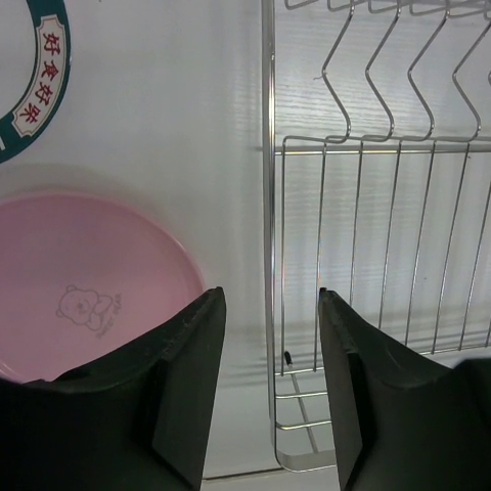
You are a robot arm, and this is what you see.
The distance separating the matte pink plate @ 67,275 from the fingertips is 0.23 metres.
